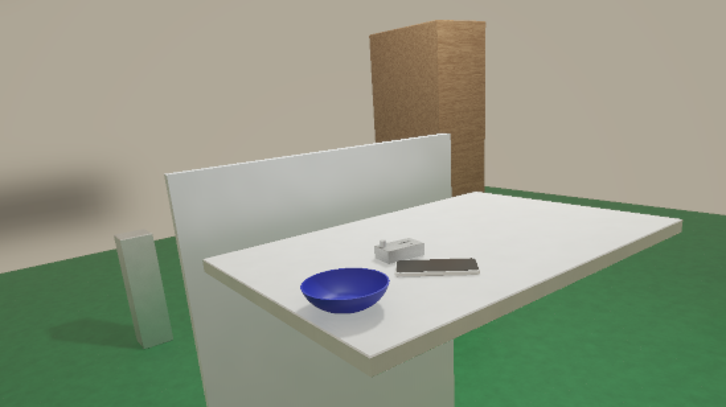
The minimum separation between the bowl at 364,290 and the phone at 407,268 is 7.8 cm.
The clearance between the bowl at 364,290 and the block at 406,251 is 13.0 cm.
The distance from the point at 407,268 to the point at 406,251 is 7.7 cm.
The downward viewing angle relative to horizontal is 12 degrees.
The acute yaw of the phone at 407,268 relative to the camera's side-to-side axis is 5 degrees.
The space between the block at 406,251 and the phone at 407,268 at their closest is 1.3 cm.
